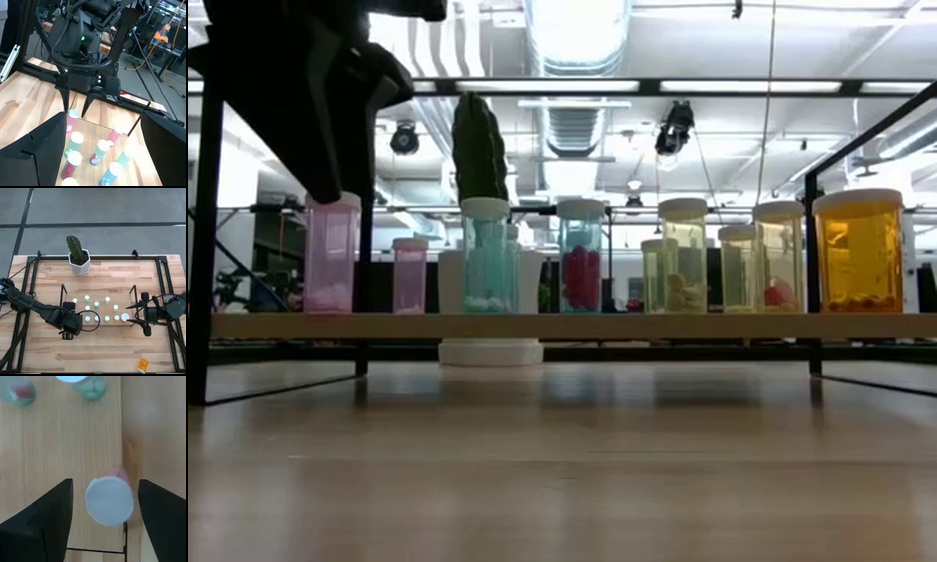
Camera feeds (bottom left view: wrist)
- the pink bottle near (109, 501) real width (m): 0.025
